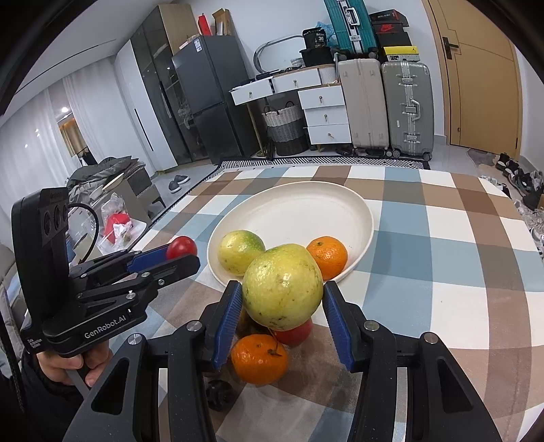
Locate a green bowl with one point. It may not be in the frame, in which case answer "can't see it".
can't see it
Work out whether the surface at (x=299, y=146) or the surface at (x=119, y=209) is the more distant one.
The surface at (x=299, y=146).
How far away does the surface at (x=430, y=178) sit from the point where this was shot? (in meters)
0.311 m.
